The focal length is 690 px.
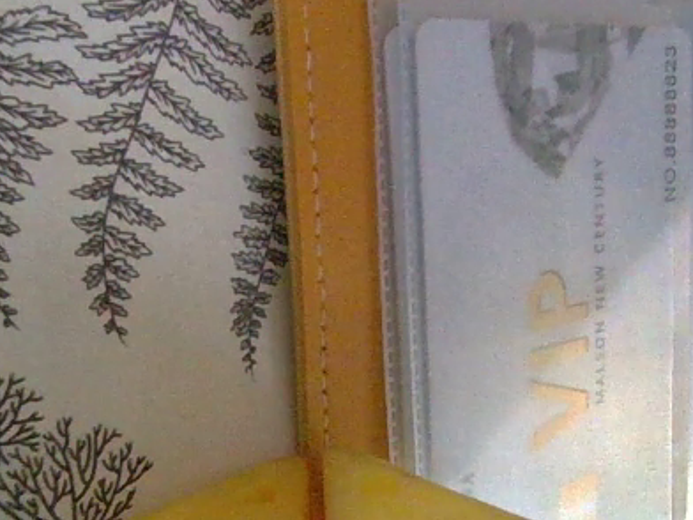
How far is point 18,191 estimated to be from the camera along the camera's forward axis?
75mm

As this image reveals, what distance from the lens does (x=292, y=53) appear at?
8.4cm

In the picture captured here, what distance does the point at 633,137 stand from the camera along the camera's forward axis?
0.11 metres

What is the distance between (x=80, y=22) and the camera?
0.08 meters

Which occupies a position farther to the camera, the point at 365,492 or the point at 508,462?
the point at 508,462

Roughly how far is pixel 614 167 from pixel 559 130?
0.01m

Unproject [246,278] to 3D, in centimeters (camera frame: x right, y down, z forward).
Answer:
(-1.3, 0.2, 9.0)

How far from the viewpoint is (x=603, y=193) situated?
0.11m

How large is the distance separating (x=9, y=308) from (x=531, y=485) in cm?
7.7

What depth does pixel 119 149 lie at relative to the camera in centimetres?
8.0

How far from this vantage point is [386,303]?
93mm

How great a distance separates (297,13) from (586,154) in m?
0.05

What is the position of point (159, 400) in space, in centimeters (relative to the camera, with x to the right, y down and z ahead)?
(-2.3, 1.7, 8.5)

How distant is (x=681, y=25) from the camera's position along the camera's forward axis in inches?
4.46

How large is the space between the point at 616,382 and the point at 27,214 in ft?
0.30

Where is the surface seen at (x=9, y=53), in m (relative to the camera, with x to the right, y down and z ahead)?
(-0.037, -0.023, 0.073)

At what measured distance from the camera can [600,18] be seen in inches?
4.06

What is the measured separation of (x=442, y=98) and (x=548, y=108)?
0.060ft

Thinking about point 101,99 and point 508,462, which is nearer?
point 101,99

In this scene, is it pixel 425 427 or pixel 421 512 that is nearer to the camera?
pixel 421 512
